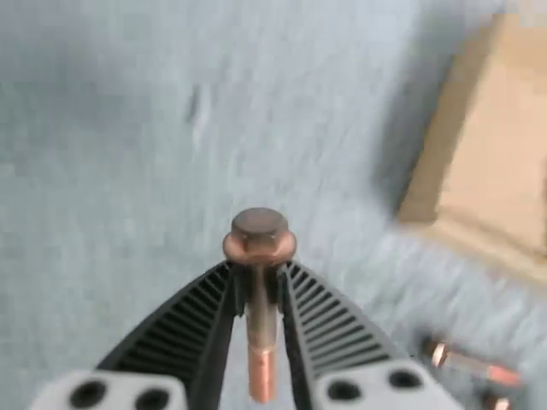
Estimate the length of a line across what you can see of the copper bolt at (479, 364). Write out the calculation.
Physical size: about 7.4 cm
Edge pixels: (425, 350), (520, 375)
Size in pixels = sqrt((520 - 425)^2 + (375 - 350)^2) = 98 px
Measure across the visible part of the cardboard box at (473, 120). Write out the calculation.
Physical size: about 15.6 cm
Edge pixels: (473, 38), (473, 253)
Size in pixels = 253 - 38 = 215 px
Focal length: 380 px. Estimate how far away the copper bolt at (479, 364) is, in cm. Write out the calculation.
Depth = focal length * physical size / size in pixels = 380 * 7.4 / 98 = 28.7 cm
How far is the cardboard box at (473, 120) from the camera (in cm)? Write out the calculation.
Depth = focal length * physical size / size in pixels = 380 * 15.6 / 215 = 27.6 cm
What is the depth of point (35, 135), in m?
0.269
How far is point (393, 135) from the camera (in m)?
0.288
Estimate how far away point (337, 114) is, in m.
0.286
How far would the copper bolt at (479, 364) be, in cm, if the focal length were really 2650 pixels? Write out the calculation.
Depth = focal length * physical size / size in pixels = 2650 * 7.4 / 98 = 200.1 cm
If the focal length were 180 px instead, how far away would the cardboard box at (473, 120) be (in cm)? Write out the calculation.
Depth = focal length * physical size / size in pixels = 180 * 15.6 / 215 = 13.1 cm
